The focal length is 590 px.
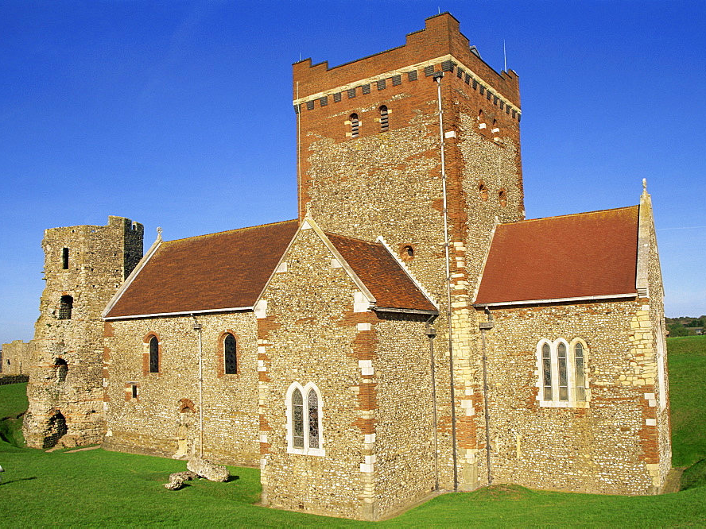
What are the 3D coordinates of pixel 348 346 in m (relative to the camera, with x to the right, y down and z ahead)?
(-0.12, 2.34, 16.84)

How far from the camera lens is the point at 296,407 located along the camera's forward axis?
58.1 ft

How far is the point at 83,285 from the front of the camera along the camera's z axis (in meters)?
30.3

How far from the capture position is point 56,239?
31438 millimetres

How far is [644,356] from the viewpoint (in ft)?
55.0

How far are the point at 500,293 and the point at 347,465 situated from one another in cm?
754

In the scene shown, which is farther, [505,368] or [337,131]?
[337,131]

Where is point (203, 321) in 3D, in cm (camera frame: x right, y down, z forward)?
(-627, 238, 2500)

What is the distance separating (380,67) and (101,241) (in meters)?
18.1

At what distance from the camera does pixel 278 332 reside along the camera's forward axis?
18.3 metres

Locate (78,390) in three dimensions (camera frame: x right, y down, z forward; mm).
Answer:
(-13654, 6267, 29869)

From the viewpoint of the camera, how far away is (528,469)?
60.3 ft

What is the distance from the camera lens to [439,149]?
66.7 feet

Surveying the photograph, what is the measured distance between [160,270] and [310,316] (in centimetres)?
1538

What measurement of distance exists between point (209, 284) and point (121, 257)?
7924mm

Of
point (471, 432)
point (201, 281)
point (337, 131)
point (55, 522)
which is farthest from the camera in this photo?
point (201, 281)

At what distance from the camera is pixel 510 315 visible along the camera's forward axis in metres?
19.2

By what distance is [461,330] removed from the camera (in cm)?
1941

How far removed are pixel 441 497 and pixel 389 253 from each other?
8.16 metres

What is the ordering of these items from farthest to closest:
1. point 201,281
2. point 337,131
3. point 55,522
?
point 201,281
point 337,131
point 55,522

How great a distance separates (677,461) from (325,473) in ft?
43.6

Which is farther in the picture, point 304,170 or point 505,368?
point 304,170

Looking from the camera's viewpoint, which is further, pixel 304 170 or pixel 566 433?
pixel 304 170
